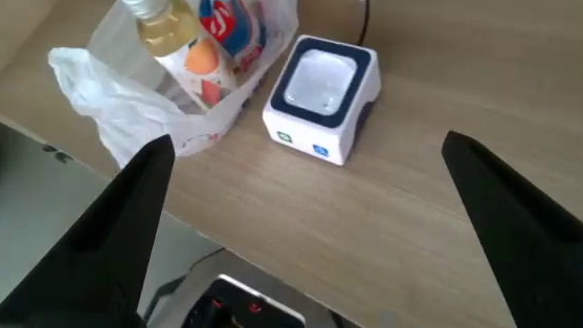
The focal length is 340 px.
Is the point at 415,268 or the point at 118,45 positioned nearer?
the point at 415,268

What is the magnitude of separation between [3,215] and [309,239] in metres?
1.69

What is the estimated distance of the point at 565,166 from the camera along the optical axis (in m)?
0.37

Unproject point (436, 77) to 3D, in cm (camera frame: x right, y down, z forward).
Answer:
(18.5, -11.1, 44.2)

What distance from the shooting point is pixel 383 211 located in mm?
386

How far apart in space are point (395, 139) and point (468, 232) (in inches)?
5.07

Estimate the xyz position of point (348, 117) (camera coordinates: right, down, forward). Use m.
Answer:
(0.058, -0.048, 0.356)

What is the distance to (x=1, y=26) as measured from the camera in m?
0.62

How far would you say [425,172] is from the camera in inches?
15.52

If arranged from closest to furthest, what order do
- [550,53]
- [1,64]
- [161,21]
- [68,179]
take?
[161,21], [550,53], [1,64], [68,179]

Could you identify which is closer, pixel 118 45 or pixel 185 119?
pixel 185 119

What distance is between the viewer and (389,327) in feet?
1.12

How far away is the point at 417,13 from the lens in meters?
0.49

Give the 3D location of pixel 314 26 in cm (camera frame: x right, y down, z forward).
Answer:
(3.5, -20.7, 51.7)

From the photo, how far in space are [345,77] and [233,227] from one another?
0.713ft

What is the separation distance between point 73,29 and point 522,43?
2.437 ft

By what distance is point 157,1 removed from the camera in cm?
32.8

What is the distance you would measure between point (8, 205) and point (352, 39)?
5.616 feet

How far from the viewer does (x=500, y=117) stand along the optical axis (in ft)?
1.32

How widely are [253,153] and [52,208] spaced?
1400mm

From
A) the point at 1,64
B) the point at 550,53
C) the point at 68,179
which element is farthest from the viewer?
the point at 68,179

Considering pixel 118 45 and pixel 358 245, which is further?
pixel 118 45

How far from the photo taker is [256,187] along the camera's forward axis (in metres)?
0.43
